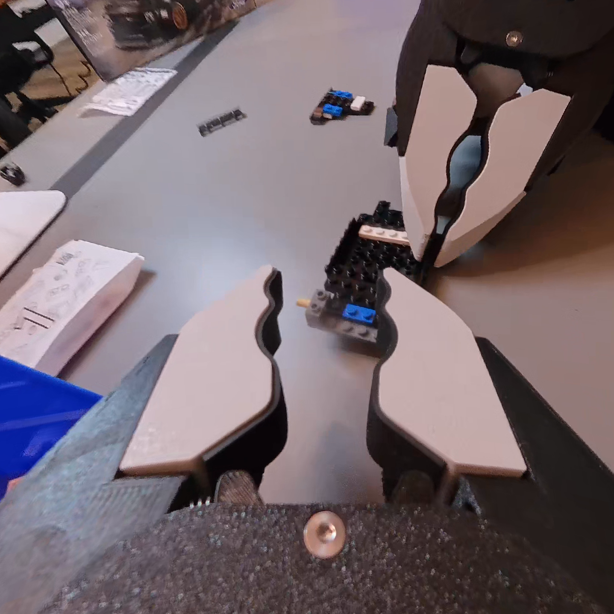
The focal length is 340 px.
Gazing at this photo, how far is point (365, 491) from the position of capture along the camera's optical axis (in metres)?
0.14

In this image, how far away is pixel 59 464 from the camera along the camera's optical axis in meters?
0.07

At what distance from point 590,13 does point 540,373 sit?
0.15 metres

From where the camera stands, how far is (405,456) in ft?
0.22

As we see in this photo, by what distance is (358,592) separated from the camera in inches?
1.74

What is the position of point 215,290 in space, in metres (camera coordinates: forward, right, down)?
(0.233, -0.059, -0.011)

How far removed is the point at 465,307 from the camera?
0.575ft

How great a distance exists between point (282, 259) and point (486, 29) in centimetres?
15.7

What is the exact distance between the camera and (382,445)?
0.237 ft

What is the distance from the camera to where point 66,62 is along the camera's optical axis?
326.5 centimetres

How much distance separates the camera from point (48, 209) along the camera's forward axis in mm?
351

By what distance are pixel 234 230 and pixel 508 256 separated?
0.611 feet

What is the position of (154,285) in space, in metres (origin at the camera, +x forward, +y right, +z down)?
(0.254, -0.108, -0.016)

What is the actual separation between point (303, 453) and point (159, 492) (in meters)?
0.11

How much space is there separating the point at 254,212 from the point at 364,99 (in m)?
0.14

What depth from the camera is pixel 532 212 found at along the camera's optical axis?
19.4 cm

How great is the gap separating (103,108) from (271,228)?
1.209ft

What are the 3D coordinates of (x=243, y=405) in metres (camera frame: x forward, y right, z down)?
(0.074, -0.013, 0.021)
